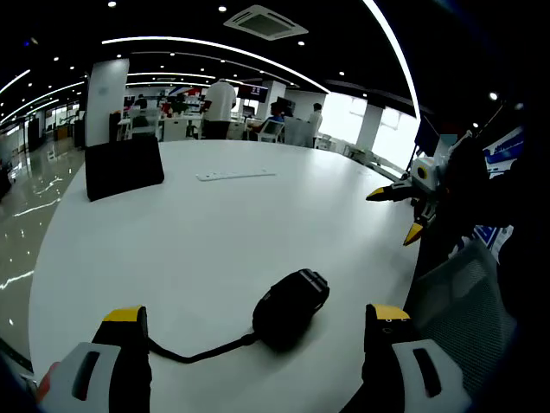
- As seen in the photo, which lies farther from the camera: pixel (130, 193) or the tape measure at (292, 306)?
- Pixel (130, 193)
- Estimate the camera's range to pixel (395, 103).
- 161.0 inches
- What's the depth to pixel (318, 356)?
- 6.4 inches
